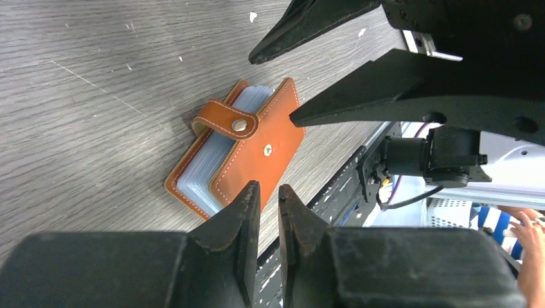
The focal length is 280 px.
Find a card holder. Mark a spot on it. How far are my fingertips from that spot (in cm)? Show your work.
Where the fingertips would meet: pixel (267, 189), depth ≈ 14.9 cm
Card holder: pixel (247, 144), depth ≈ 16.9 cm
Ahead = object depth − fingertip depth = 16.9 − 14.9 = 2.0 cm
Right of the fingertips ≈ -1.3 cm
Down from the fingertips ≈ -2.5 cm
Distance = √(ahead² + right² + down²) = √(2.0² + (-1.3)² + (-2.5)²) = 3.5 cm
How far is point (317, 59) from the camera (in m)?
0.308
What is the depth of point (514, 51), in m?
0.100
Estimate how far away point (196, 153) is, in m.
0.181
